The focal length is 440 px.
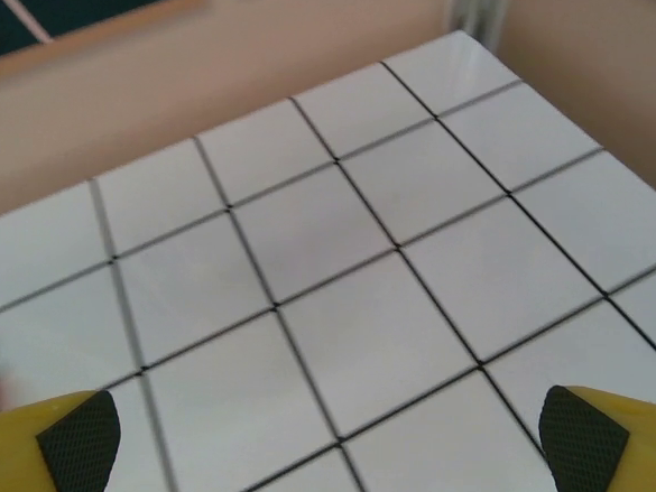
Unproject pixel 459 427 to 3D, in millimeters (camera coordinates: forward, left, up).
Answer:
(263, -78, -108)

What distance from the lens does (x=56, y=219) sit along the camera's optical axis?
375 millimetres

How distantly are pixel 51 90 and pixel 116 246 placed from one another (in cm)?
13.3

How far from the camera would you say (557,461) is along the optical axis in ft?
0.288

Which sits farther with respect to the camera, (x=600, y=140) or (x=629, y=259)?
(x=600, y=140)

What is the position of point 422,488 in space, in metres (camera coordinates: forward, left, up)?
(0.247, -0.053, -0.136)

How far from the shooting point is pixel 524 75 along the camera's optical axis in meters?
0.444

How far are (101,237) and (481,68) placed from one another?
0.382m

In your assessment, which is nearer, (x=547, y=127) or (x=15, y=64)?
(x=15, y=64)

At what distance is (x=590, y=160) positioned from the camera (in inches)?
14.22

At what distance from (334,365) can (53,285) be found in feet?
0.758

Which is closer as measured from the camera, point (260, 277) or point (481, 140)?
point (260, 277)

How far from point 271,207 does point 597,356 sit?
252mm

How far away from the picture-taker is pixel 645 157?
356 mm

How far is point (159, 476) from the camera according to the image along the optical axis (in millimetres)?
261

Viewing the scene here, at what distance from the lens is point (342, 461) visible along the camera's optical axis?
25.8 cm

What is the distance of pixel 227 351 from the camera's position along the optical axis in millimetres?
300
